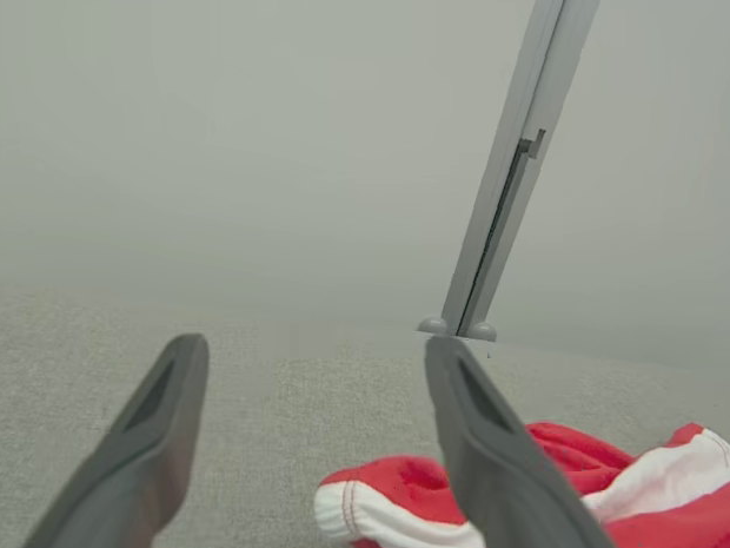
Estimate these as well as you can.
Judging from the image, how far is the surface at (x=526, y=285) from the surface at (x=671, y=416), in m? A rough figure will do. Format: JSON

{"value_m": 0.39}

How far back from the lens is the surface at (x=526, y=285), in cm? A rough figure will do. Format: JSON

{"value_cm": 80}

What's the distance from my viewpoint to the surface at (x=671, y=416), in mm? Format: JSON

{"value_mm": 422}

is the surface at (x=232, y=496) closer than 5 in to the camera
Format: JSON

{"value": false}

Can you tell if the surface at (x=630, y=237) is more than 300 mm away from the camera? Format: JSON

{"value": true}

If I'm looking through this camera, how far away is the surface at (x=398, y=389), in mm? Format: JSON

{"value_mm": 385}

